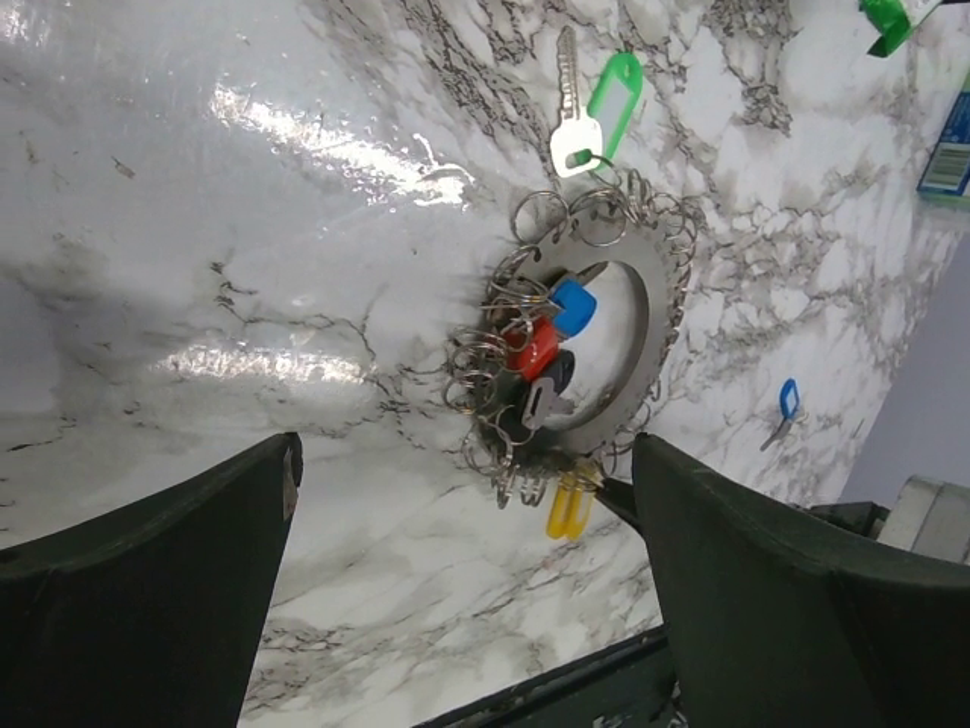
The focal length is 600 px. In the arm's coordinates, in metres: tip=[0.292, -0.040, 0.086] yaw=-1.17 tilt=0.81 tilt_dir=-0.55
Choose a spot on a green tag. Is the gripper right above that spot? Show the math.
Green tag: pixel (614, 99)
Going straight down, the gripper lands at: (325, 355)
Gap right in the picture ≈ 0.140 m
Gap up in the picture ≈ 0.079 m
Picture right, in the arm's axes = (cos(yaw), sin(yaw)) = (cos(-1.17), sin(-1.17)) = (0.390, -0.921)
Picture up, in the arm's axes = (-sin(yaw), cos(yaw)) = (0.921, 0.390)
Move = gap right * picture right + gap up * picture up = 0.140 * (0.390, -0.921) + 0.079 * (0.921, 0.390) = (0.127, -0.098) m
New position = tip + move = (0.292, -0.040) + (0.127, -0.098) = (0.419, -0.138) m
Length of the move = sqrt(0.127^2 + (-0.098)^2) = 0.160 m
Lined up (within 0.02 m)? 0.160 >= 0.02, so no
